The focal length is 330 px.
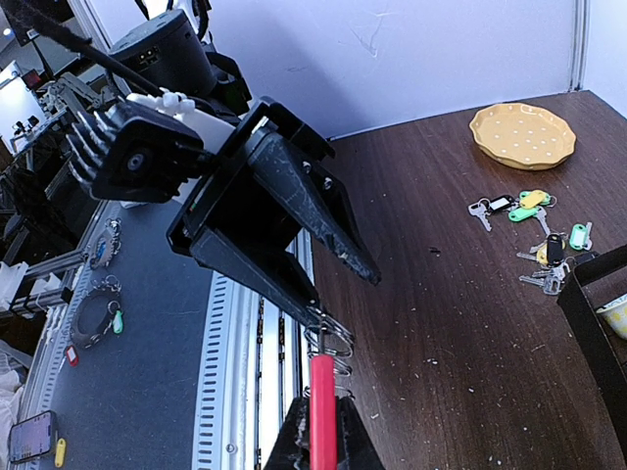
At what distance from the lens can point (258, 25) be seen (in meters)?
0.549

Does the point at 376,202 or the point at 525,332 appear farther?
the point at 376,202

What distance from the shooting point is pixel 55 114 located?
282.0 cm

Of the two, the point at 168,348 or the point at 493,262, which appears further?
the point at 168,348

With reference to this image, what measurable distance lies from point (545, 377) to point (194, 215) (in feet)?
1.158

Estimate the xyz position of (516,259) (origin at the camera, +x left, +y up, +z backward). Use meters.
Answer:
(-0.249, -0.035, -0.365)

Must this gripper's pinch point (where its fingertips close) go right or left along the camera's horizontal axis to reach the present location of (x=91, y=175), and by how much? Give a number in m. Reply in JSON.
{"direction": "left", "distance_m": 0.081}

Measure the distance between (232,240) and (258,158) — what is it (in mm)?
42

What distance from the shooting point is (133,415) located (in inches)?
14.01

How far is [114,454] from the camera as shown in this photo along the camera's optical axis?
0.319 metres

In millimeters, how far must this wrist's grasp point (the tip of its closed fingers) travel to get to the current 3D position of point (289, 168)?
101

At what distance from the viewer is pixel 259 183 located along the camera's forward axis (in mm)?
166

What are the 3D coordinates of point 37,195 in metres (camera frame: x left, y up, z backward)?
(1.698, 0.223, -1.509)

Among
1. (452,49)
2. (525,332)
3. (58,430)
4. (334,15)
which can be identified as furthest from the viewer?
(452,49)

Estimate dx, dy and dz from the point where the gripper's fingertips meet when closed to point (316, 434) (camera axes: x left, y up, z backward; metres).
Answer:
(0.002, 0.010, 0.028)

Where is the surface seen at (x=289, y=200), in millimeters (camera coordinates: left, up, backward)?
(13, 14, -146)

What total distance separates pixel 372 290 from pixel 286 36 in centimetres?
49.8

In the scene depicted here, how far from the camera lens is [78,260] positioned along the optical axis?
0.627m

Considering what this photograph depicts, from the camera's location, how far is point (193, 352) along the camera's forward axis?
1.328 ft

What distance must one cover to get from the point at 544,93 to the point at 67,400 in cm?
118.1

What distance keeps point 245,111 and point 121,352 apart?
16.20 inches

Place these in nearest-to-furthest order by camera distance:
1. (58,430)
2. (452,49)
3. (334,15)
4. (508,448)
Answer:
(508,448), (58,430), (334,15), (452,49)

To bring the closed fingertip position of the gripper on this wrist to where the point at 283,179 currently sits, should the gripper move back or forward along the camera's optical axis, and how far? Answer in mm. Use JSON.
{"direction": "forward", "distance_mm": 55}

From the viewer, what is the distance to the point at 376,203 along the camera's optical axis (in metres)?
0.499

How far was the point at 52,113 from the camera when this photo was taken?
2.826 m

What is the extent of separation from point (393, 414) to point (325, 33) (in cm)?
63.3
